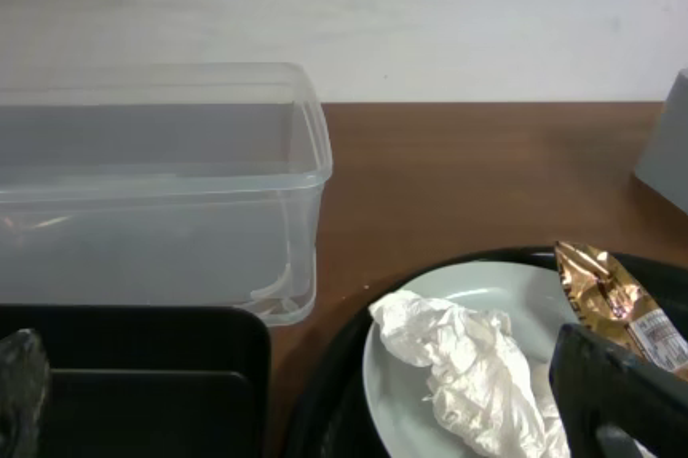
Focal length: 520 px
L/R of the tissue seen at <447, 337> w.r.t. gripper - right
the plate seen at <511, 288> from gripper fingertips - 28.0 cm
forward gripper travel left to the tissue seen at <447, 337> - 14.1 cm
